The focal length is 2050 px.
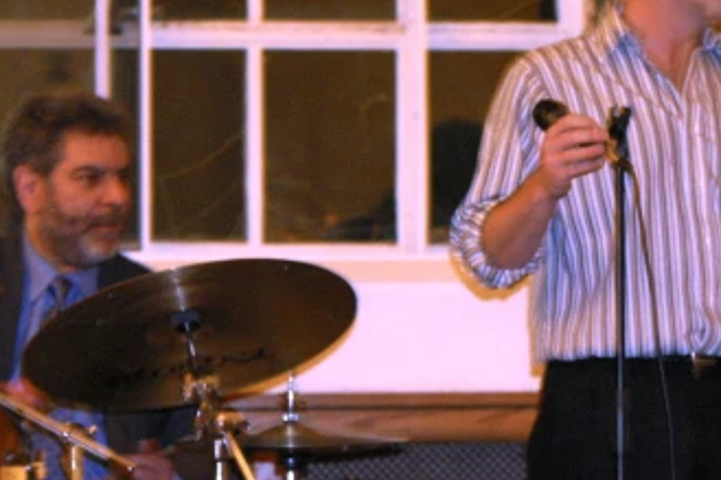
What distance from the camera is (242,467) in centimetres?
344

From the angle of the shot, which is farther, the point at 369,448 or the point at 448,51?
the point at 448,51

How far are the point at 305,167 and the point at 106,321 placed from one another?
1670mm

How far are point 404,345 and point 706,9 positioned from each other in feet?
5.73

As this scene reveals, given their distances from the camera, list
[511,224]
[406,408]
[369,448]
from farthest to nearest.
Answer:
[406,408]
[369,448]
[511,224]

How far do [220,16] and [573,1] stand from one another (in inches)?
35.1

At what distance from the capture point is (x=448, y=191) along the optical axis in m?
5.17

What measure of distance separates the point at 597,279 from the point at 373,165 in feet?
6.44

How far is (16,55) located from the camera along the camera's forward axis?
5.20 metres

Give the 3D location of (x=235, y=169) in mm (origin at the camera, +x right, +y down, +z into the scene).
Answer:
(-311, -175, 5159)

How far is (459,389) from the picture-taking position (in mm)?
4977

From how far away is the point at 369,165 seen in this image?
5181 mm

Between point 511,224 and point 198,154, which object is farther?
point 198,154

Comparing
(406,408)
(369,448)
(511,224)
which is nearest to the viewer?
(511,224)

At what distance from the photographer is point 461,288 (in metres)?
5.03

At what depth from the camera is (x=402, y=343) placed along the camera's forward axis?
5.01 metres

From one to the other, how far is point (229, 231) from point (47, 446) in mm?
957

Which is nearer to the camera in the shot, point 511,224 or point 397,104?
point 511,224

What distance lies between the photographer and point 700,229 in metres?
3.29

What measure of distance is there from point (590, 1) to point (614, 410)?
1.94 metres

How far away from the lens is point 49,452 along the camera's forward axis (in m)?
4.37

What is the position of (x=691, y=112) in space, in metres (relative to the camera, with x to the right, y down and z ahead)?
(0.55, -0.21, 3.38)

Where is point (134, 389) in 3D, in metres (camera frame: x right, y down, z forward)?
(-0.41, 0.27, 3.79)
